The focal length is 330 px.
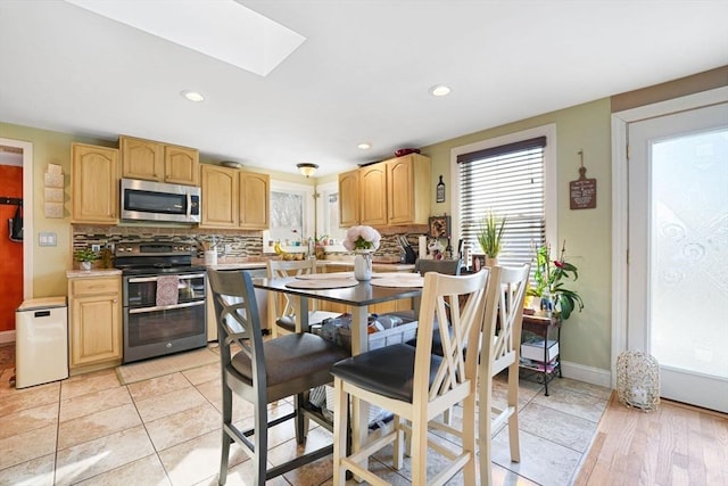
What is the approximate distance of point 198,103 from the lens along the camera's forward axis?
268 centimetres

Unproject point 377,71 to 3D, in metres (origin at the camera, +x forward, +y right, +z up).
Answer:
(2.21, 0.09, 1.14)

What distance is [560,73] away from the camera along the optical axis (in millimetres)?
2260

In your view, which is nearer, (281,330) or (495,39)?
(495,39)

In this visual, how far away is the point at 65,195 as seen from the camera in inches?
132

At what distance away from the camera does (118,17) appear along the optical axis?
1693mm

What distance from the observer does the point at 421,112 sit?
2.91 m

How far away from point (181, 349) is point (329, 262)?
202cm

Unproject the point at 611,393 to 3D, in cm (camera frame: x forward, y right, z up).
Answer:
(252, 187, -114)

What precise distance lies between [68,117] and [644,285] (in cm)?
496

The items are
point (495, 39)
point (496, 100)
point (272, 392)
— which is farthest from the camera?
point (496, 100)

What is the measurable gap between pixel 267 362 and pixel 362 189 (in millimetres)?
3143

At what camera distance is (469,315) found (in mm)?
1273

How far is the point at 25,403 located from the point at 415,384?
304 centimetres

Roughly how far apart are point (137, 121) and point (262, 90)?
56.1 inches

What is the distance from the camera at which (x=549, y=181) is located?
292 cm

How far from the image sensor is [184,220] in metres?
3.76

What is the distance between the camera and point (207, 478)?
164cm

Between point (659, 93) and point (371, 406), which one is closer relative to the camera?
point (371, 406)

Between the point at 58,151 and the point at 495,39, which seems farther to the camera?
the point at 58,151

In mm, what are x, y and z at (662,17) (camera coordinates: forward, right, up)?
(1707, 1530, 1154)

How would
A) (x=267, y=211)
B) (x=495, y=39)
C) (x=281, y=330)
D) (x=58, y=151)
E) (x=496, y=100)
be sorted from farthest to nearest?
(x=267, y=211) > (x=58, y=151) > (x=496, y=100) > (x=281, y=330) > (x=495, y=39)

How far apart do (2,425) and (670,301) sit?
461cm
